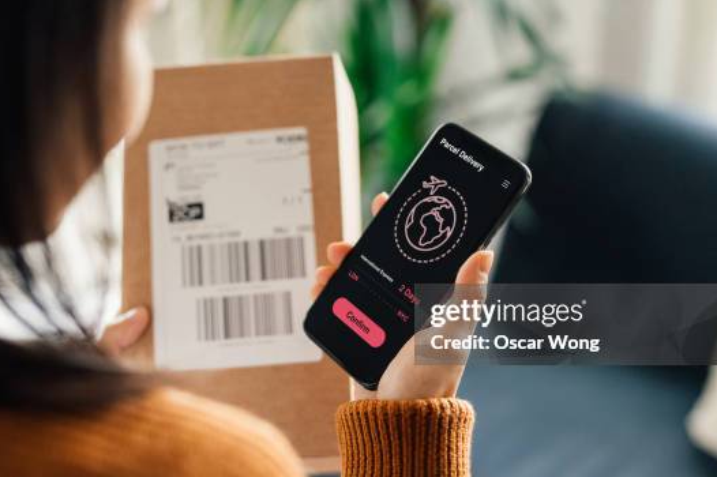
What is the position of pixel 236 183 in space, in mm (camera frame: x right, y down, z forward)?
(-108, -49, 687)

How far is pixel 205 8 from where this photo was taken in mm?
1309

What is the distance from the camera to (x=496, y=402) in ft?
3.81

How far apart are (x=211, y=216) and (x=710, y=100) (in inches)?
41.7

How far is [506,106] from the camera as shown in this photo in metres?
1.58

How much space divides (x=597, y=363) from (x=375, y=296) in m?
0.65

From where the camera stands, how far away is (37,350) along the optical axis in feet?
1.23

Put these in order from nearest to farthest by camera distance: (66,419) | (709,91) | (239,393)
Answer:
(66,419) < (239,393) < (709,91)

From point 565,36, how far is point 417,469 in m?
1.22

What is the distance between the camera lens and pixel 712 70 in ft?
4.52

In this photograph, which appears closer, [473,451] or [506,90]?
[473,451]

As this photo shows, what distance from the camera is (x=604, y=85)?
1529 mm

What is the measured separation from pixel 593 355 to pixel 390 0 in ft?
2.02

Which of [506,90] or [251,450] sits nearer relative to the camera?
[251,450]

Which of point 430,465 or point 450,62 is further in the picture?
point 450,62

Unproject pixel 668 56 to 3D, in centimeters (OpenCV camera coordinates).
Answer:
(57, -33, 145)

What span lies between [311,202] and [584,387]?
653 mm

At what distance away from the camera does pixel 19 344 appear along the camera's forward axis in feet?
1.22

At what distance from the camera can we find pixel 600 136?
1.20 m

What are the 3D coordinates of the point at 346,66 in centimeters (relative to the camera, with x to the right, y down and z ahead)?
(-2, -27, 124)

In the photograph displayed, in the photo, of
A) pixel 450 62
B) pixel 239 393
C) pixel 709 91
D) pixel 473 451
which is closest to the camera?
pixel 239 393

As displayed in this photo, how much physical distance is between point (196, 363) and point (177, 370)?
0.02 meters

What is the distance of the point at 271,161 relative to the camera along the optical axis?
2.26 feet
